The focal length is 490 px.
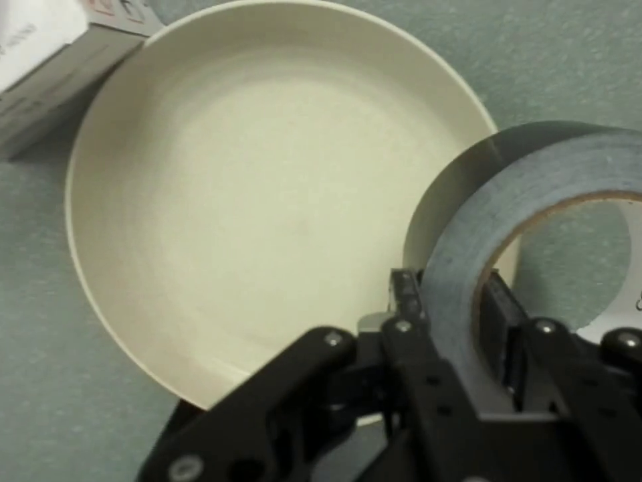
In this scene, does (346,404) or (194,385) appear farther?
(194,385)

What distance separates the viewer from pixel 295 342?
0.12 meters

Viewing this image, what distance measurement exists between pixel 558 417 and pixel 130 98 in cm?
25.8

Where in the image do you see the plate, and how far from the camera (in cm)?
(284, 221), 30.8 cm

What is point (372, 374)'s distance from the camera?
0.12 metres

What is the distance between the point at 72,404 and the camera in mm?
368

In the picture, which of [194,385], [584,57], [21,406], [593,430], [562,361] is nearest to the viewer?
[593,430]

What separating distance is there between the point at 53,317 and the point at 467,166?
0.30 metres

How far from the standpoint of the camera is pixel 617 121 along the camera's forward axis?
27.6 cm

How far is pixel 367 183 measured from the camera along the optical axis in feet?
0.97

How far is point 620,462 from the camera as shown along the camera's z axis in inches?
2.81

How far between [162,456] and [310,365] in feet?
0.12

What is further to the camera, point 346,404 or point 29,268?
point 29,268

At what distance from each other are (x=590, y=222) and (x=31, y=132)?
13.00 inches

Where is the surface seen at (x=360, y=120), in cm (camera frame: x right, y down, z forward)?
(2.3, -7.0, 28.4)

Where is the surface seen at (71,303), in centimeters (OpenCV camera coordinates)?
(-16.6, 4.2, 34.1)

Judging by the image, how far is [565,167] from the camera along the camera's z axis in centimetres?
13.9

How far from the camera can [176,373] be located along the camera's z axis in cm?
32.4
